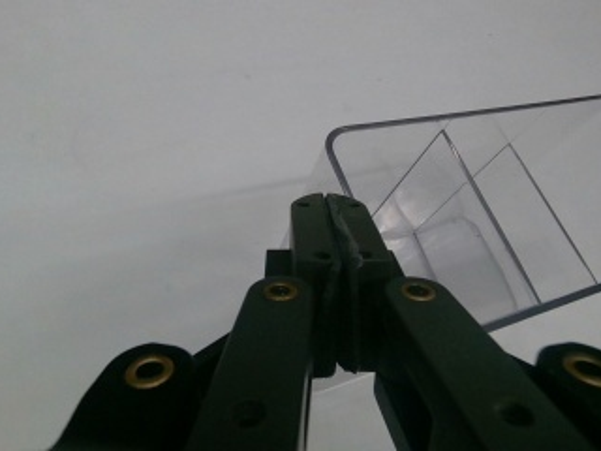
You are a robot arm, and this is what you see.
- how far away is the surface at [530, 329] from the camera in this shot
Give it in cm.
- 21.4 cm, roughly.
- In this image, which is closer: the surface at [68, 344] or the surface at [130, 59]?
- The surface at [68, 344] is the nearer one.
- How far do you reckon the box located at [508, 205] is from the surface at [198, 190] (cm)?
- Approximately 18.3 cm.
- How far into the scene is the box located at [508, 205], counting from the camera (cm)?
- It's roughly 24.8 cm from the lens.
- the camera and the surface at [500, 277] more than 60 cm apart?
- nope
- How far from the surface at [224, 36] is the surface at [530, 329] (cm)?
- Around 24.7 cm.
